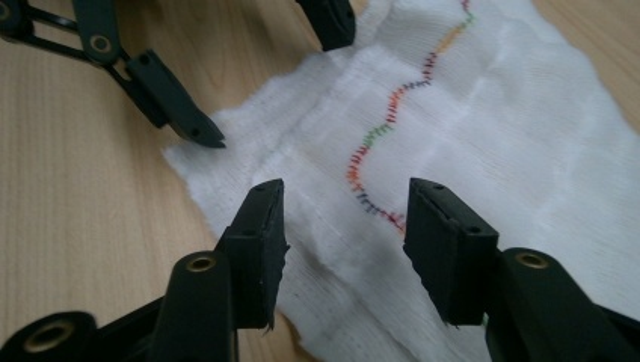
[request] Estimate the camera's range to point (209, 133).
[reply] The depth is 11.9 cm.
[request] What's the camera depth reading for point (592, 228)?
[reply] Somewhere near 13.2 cm.
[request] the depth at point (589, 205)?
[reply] Estimated at 13.6 cm.
